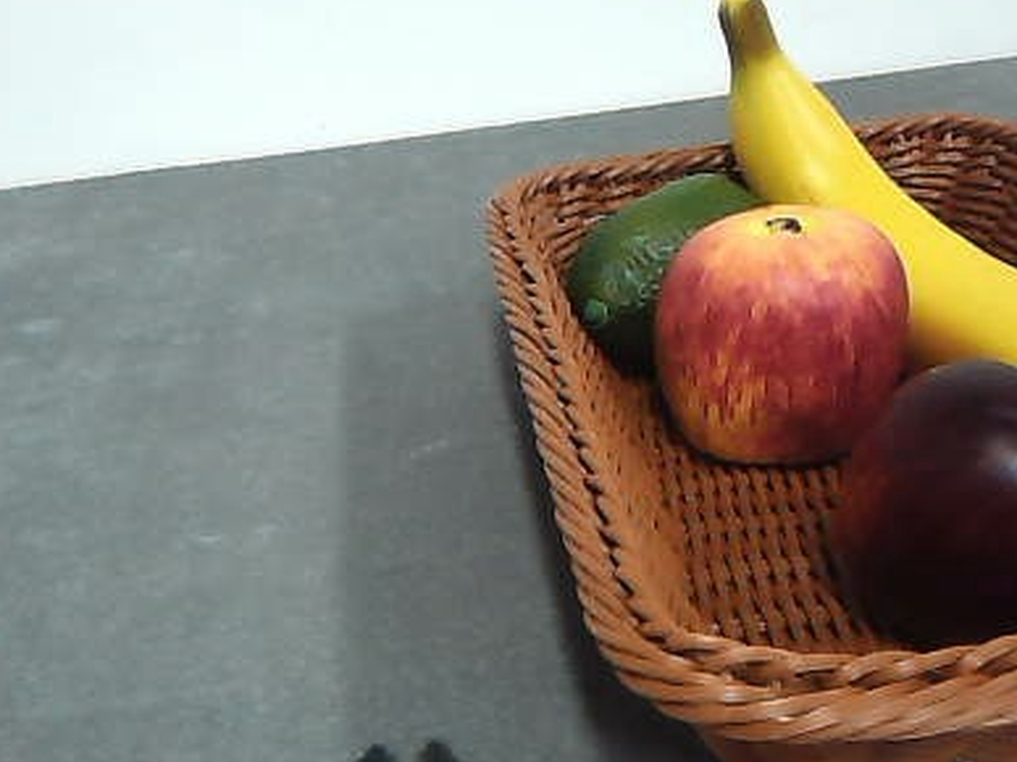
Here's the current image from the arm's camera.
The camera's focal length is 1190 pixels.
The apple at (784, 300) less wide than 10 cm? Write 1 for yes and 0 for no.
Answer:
1
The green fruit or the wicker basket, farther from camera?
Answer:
green fruit
